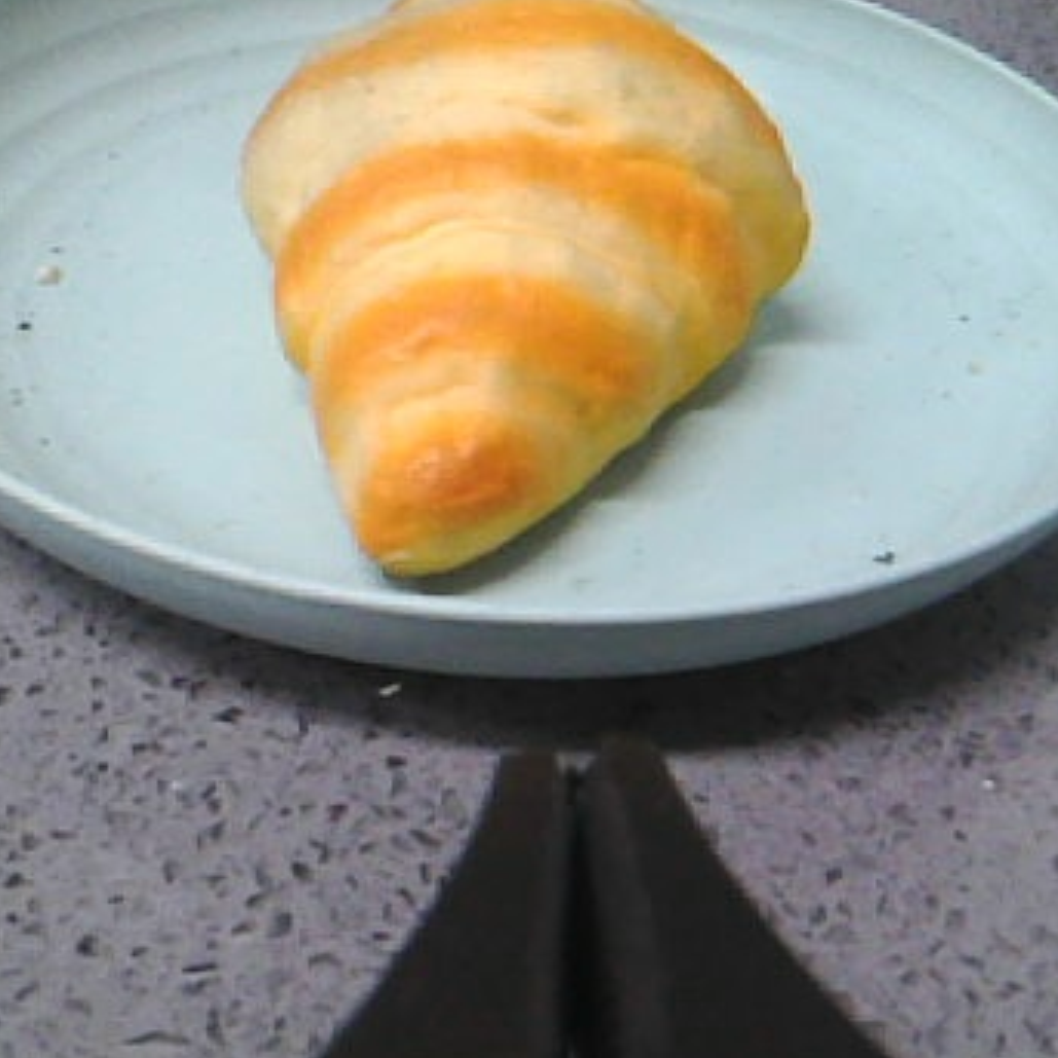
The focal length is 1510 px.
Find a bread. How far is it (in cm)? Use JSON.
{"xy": [525, 208], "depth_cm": 19.4}
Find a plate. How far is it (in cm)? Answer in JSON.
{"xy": [32, 269], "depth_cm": 23.4}
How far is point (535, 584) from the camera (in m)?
0.193
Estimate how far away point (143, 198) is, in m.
0.254
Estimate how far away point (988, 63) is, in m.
0.275
